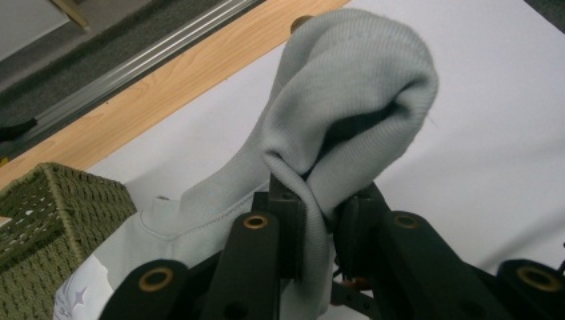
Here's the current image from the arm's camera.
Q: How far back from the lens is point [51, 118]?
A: ~1.168 m
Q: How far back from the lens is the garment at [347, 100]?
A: ~0.073 m
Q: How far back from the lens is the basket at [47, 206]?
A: ~0.334 m
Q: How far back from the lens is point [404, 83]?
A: ~0.070 m
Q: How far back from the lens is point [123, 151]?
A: ~0.402 m
